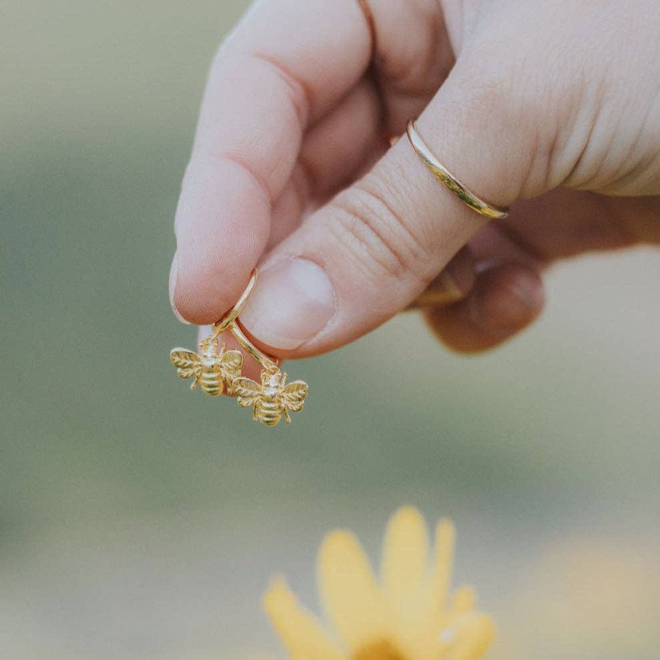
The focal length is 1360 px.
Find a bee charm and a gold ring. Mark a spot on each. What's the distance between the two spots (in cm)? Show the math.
Bee charm: pixel (271, 396), depth ≈ 21.0 cm
Gold ring: pixel (451, 178), depth ≈ 20.9 cm
Offset across the image ≈ 4.4 cm
Depth offset = 21.0 − 20.9 = 0.1 cm
Straight-line distance = √(offset across the image² + depth offset²) = √(4.4² + 0.1²) = 4.4 cm
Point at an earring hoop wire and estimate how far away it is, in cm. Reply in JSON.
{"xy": [235, 309], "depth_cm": 21.5}
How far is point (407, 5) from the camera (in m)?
0.255
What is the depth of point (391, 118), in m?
0.280
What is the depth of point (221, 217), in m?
0.220
